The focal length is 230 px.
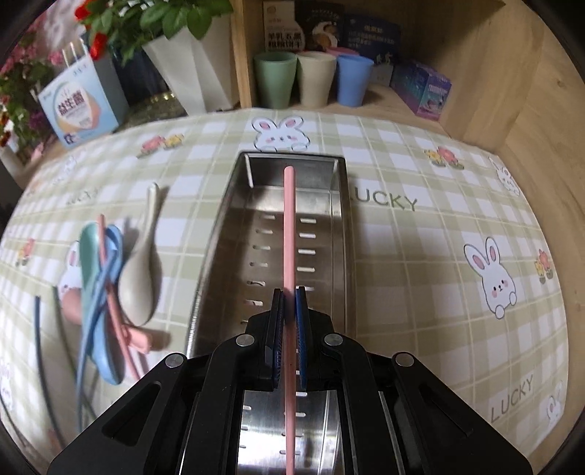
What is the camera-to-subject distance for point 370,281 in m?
0.173

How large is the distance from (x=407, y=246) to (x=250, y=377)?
181mm

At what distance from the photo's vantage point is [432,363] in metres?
0.135

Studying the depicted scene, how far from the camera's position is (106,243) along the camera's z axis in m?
0.164

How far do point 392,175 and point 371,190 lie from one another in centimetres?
4.4

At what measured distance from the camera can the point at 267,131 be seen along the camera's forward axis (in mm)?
281

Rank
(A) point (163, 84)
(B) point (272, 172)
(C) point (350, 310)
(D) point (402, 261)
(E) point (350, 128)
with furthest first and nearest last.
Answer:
(A) point (163, 84)
(E) point (350, 128)
(B) point (272, 172)
(D) point (402, 261)
(C) point (350, 310)

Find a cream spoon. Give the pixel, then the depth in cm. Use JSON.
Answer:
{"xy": [141, 278], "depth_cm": 15.6}

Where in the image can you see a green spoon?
[90, 263]

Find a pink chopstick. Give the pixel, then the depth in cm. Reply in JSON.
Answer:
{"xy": [290, 227], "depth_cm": 12.7}

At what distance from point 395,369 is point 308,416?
0.098 m

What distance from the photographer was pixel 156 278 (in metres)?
0.171

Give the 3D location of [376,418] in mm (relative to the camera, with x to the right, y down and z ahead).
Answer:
(23, 46, 42)

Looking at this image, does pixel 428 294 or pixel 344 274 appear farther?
pixel 428 294

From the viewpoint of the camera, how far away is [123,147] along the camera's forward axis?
286mm

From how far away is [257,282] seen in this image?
0.173 meters

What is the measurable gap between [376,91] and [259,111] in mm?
337

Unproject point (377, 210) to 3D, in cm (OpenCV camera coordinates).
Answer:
(8.8, -3.2, 21.1)

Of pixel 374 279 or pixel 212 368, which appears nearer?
pixel 212 368

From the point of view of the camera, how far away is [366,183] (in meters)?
0.230

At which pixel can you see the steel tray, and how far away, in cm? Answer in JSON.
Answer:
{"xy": [234, 190], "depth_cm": 17.3}
